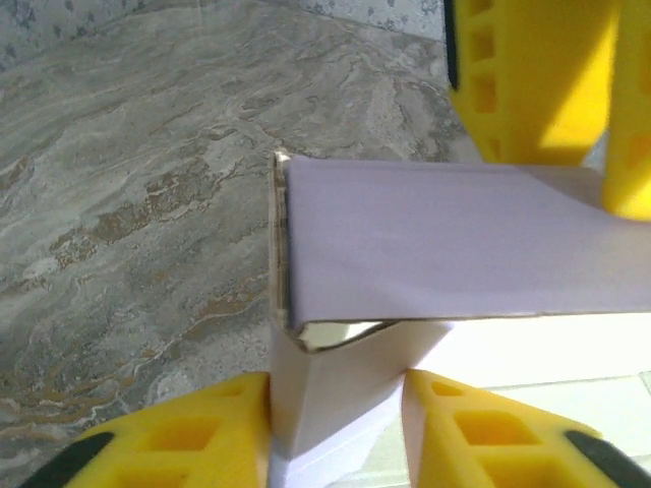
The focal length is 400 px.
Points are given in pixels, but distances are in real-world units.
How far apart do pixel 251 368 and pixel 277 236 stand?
14.7 centimetres

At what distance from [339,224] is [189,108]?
1.090 feet

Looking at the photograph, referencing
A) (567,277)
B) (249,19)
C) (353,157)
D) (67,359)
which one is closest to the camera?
(567,277)

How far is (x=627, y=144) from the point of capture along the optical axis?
68 mm

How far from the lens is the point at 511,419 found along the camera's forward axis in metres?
0.069

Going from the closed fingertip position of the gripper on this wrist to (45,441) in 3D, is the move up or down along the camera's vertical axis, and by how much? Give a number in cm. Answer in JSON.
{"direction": "down", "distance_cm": 4.7}

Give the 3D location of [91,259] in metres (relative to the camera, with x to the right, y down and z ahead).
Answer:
(-0.139, 0.009, 0.230)

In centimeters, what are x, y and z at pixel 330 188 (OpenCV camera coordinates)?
(0.0, -1.0, 7.1)

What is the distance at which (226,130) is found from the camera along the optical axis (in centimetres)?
33.3

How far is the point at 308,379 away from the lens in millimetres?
64

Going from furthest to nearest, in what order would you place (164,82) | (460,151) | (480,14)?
(164,82) → (460,151) → (480,14)

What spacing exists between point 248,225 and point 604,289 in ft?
0.729

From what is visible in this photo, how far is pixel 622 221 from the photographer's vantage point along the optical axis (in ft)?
0.241

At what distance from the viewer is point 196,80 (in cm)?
38.6

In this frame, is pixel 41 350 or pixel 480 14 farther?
pixel 41 350

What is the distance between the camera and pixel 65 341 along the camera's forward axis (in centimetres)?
19.5

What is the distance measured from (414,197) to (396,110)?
343mm

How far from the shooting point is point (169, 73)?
390 mm

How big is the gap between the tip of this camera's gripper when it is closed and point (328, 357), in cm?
3.7

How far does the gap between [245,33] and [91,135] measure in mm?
255

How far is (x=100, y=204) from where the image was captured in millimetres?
260

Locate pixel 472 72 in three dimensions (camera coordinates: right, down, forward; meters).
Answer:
(0.037, -0.045, 0.103)

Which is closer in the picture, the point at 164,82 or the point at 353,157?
the point at 353,157

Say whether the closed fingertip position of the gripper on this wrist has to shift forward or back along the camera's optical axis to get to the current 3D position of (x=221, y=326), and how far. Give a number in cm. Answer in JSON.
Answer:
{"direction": "forward", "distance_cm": 11.7}

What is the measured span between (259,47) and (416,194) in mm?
451

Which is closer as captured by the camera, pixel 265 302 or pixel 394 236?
pixel 394 236

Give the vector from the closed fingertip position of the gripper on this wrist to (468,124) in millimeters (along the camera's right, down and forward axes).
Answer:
(37, -68, 16)
